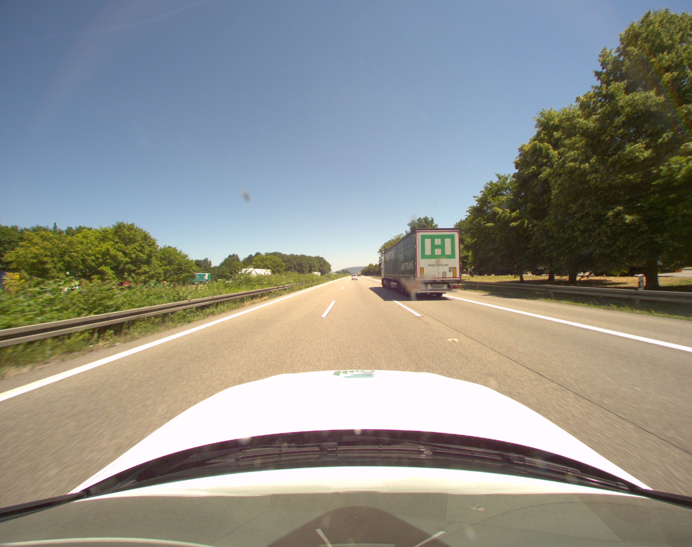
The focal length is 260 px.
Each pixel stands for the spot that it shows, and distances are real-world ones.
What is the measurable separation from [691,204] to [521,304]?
27.0 ft

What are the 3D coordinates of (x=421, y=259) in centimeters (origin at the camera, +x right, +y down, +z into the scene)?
(355, -64, 1308)

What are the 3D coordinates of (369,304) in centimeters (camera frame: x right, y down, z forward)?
(97, 164, 1316)

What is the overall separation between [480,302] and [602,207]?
8.95 m

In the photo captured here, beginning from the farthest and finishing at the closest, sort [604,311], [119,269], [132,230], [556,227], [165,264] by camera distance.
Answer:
[165,264]
[132,230]
[119,269]
[556,227]
[604,311]

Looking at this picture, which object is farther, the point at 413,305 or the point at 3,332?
the point at 413,305

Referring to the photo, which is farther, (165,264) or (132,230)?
(165,264)

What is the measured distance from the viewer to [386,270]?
1014 inches

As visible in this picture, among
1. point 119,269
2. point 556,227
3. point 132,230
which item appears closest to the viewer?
point 556,227

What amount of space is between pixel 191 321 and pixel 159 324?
1.05 m

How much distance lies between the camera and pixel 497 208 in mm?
25398

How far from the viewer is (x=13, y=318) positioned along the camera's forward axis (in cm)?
497

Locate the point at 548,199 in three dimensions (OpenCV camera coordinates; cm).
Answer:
(1602, -580, 2102)

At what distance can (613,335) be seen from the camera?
587cm

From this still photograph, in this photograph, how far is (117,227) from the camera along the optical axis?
3614 cm

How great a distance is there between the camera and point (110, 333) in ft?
21.0

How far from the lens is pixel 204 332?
7284 mm

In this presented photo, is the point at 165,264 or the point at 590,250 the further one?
the point at 165,264

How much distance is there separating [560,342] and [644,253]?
12.6 metres

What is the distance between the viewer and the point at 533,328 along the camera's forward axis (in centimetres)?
690

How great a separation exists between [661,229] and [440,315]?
13.1 meters

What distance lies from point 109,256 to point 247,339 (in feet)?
144

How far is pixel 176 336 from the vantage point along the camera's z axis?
6.75m
